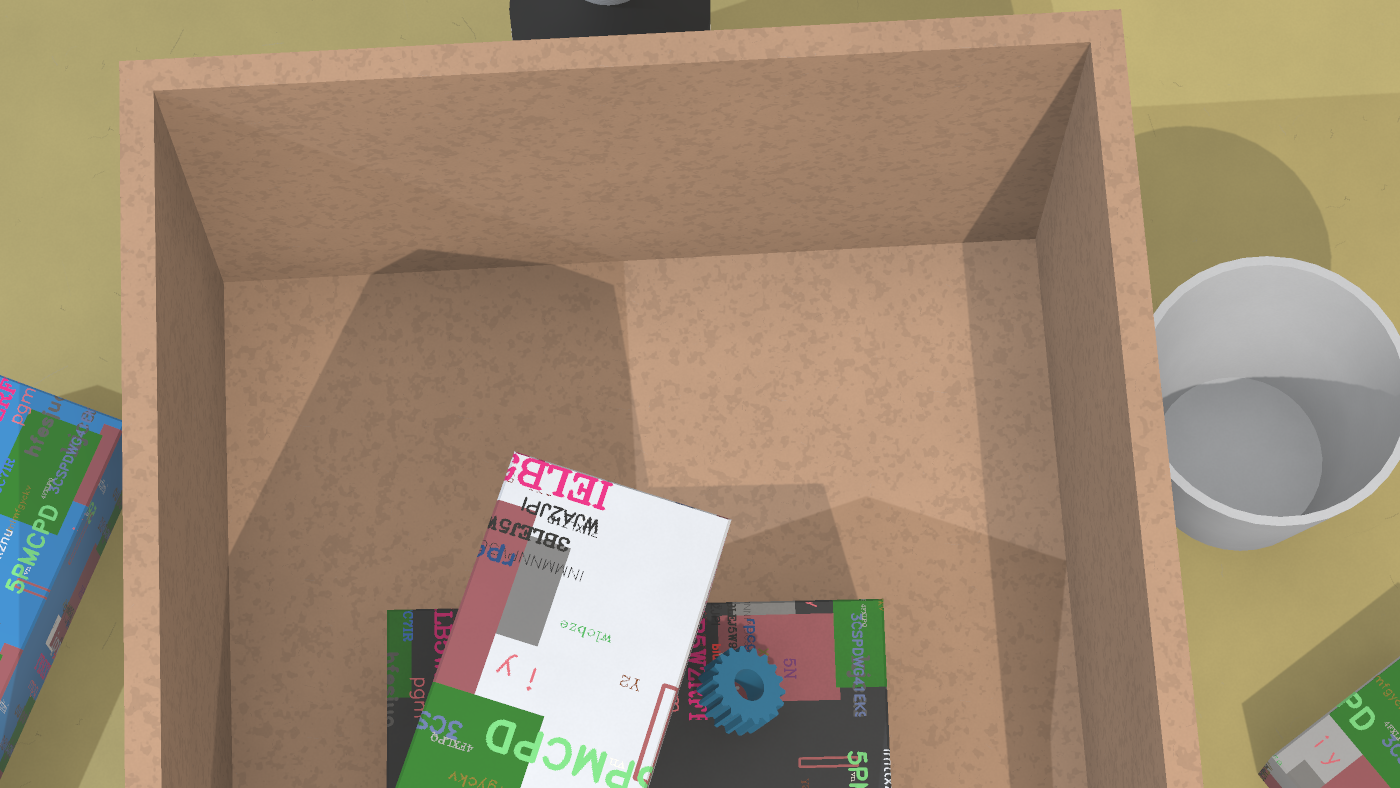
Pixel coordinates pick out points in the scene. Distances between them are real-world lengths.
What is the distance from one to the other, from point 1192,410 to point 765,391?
14.5 cm

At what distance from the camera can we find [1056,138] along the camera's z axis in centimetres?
110.5

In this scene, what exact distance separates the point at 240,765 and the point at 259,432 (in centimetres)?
11.4

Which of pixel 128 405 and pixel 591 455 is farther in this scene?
pixel 591 455

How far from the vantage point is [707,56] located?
1.030 meters

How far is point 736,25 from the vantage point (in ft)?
3.999

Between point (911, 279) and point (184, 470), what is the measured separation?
274 mm

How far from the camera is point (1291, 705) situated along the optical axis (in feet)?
3.753

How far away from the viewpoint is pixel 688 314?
1.182 meters

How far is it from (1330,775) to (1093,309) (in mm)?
176

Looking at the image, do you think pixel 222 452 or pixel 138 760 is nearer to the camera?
pixel 138 760

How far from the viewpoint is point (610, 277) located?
1186mm

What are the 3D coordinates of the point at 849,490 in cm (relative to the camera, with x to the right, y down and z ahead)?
(5.0, 3.3, 116.3)

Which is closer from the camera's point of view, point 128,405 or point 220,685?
point 128,405

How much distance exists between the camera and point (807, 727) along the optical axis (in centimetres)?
107.2

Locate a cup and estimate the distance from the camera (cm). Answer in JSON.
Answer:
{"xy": [1274, 399], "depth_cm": 117.3}

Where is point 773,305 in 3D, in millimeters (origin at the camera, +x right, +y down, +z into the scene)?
(25, -30, 1183)

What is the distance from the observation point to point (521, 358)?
1.177m
